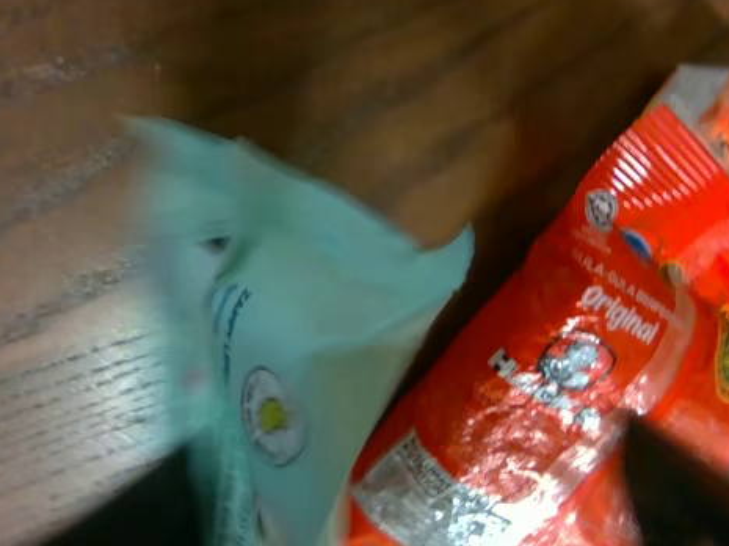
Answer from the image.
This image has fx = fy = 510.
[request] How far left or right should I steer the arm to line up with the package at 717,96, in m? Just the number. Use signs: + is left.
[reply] -0.077
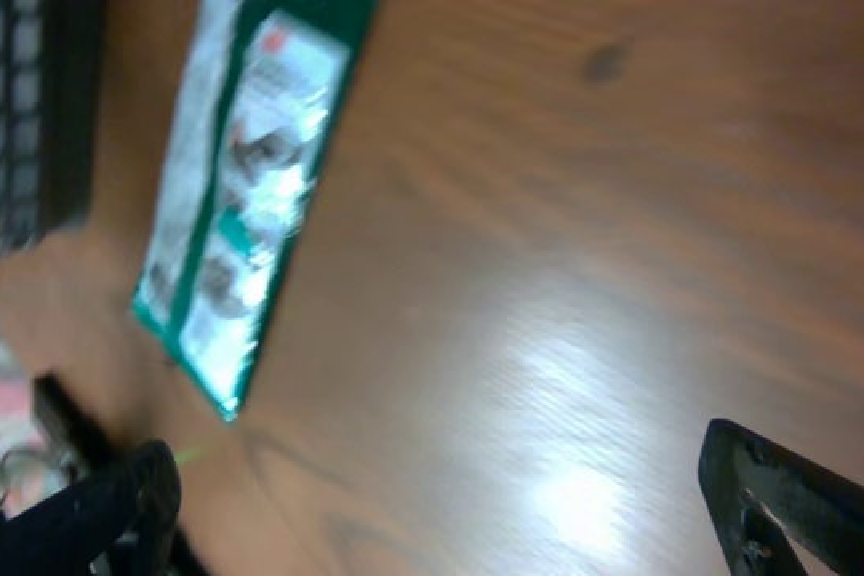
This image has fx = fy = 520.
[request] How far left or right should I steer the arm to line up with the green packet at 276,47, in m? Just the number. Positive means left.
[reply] +0.082
